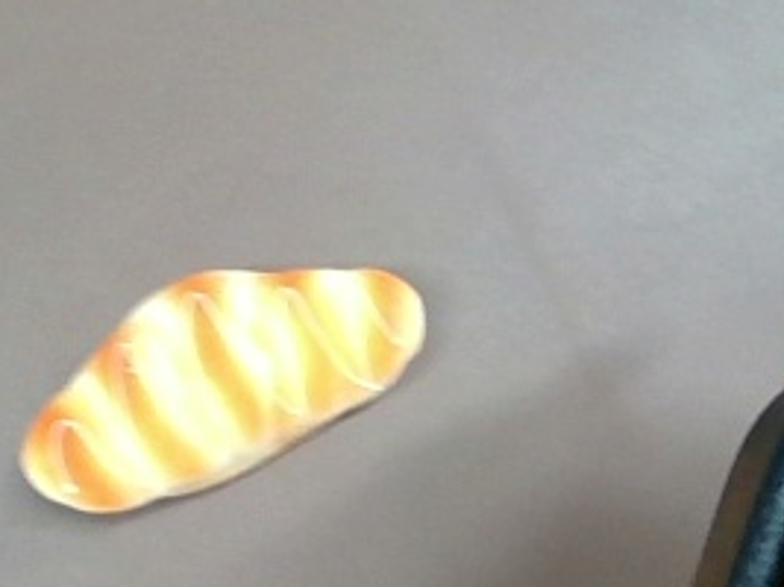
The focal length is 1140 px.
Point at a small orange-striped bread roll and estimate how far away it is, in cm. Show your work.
Pixel: (221, 385)
Edges: (30, 480), (392, 273)
Apparent size = √((392 − 30)² + (480 − 273)²) = 417 px
True size ≈ 13.2 cm
Depth = focal length × true size ÷ apparent size = 1140 × 13.2 ÷ 417 = 36.1 cm
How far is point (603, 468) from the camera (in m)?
0.39
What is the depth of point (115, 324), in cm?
38.4
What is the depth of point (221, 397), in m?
0.35
